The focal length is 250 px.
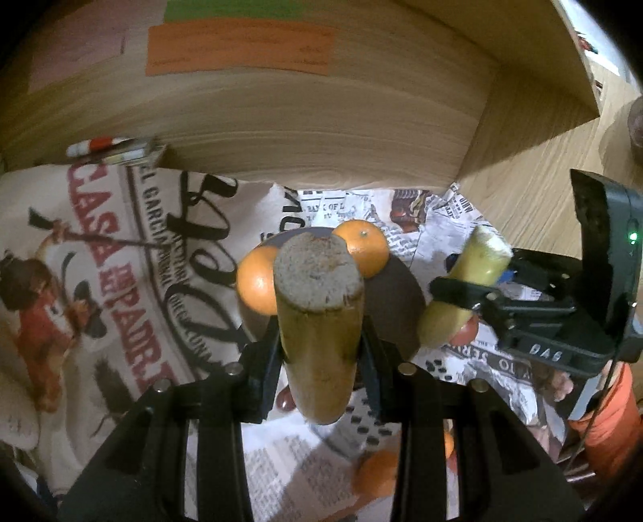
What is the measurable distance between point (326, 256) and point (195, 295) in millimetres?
192

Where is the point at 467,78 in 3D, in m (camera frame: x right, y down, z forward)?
(0.243, -0.299, 0.273)

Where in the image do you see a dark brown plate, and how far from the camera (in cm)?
(397, 292), 26.5 cm

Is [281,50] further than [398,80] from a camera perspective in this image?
No

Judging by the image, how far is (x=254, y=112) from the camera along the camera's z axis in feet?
0.790

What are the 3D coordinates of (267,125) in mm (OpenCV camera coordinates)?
(-64, -159, 258)

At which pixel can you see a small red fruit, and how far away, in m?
(283, 399), 0.164 m

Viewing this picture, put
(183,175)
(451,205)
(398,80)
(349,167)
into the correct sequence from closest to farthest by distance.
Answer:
(183,175) < (398,80) < (349,167) < (451,205)

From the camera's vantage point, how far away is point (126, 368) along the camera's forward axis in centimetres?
15.0

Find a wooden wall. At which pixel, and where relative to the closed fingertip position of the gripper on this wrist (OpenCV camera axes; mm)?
[321,133], offset (0, -198, 161)

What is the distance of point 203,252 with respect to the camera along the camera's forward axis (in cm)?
24.0

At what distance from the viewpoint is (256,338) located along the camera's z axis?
0.616ft

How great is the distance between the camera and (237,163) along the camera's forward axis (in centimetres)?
27.9

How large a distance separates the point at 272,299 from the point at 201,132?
8.10 inches

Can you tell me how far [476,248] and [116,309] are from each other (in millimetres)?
309

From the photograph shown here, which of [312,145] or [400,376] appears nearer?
[400,376]

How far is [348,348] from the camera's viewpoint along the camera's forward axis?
8.9 cm

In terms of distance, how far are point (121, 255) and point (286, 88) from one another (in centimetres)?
24.4

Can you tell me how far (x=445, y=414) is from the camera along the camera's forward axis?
0.205ft

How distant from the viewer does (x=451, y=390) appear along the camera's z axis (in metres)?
0.068
